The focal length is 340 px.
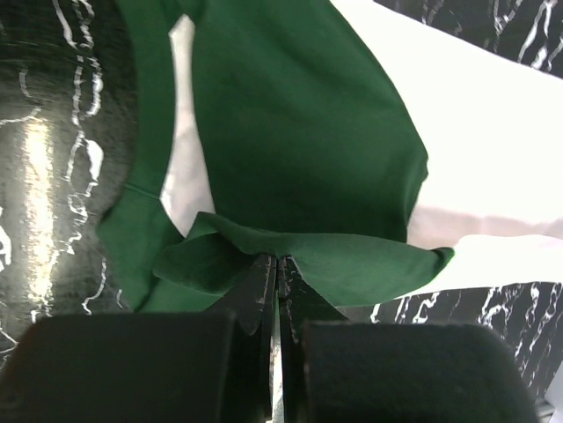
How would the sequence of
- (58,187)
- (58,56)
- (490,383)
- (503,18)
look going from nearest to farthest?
(490,383)
(58,56)
(58,187)
(503,18)

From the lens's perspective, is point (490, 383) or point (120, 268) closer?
point (490, 383)

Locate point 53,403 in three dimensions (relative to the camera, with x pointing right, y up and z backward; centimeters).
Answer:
(-2.0, -1.6, -2.9)

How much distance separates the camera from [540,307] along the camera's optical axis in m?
0.52

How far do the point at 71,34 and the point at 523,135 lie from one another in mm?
425

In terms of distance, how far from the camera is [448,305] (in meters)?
0.43

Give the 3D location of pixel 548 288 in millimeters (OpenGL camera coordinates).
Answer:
(402, -112, -513)

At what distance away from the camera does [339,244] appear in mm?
201

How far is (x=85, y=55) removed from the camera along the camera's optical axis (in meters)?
0.21

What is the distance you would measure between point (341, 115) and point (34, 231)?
24.2cm

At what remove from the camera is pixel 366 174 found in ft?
1.00

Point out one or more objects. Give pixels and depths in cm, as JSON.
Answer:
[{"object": "cream cloth t-shirt", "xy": [479, 150], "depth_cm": 35.4}]

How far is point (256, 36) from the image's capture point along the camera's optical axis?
0.23 meters

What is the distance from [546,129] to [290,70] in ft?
1.05

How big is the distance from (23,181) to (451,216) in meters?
0.39

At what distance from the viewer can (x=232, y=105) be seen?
0.806ft

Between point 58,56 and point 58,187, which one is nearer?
point 58,56

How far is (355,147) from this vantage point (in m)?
0.29
